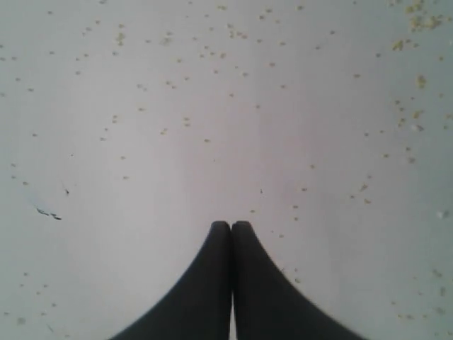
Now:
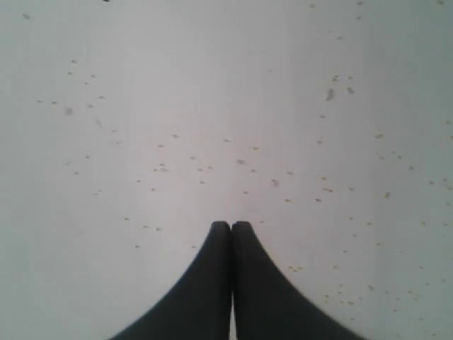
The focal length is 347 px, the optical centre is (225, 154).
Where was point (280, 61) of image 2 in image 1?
hidden
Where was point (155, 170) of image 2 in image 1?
out of view
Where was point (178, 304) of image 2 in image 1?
on the gripper
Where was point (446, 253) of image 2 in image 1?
out of view
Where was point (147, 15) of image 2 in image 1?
[94, 228]
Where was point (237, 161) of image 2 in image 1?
out of view
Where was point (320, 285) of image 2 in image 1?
out of view
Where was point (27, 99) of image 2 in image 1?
out of view
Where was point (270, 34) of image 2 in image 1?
hidden
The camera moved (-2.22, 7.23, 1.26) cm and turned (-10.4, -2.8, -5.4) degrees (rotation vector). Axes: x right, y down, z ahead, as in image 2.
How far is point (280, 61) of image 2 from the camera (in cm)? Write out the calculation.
Same point in image 1: hidden, so can't triangulate
Estimated depth ≈ 18.6 cm
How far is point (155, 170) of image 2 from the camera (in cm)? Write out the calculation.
Same point in image 1: out of view, so can't triangulate
Estimated depth ≈ 21.4 cm
